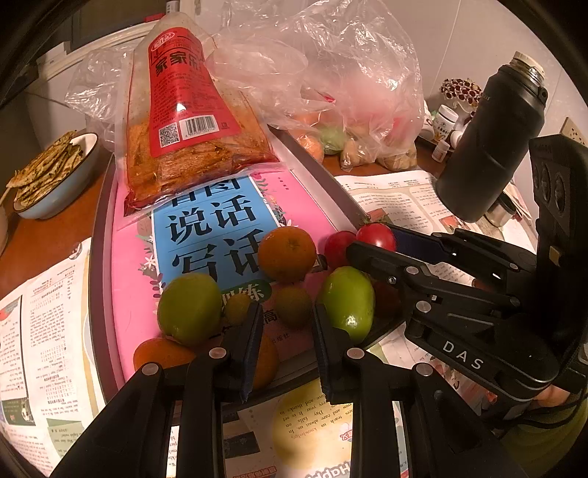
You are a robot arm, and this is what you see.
(1) At what distance from the camera does the surface at <157, 326> appear? I need it in centimetres.
Solution: around 13.9 cm
(2) Depth of the surface at <322, 143> from the viewer? I need it in centimetres.
Solution: around 26.8 cm
(3) Please report the distance between the lens and the small brownish fruit at <294, 306>. I need it in centimetres.
Solution: around 14.1 cm
(4) Guess how far the tray at <96, 257> is from the lens. I need it in centimetres.
Solution: around 13.6 cm
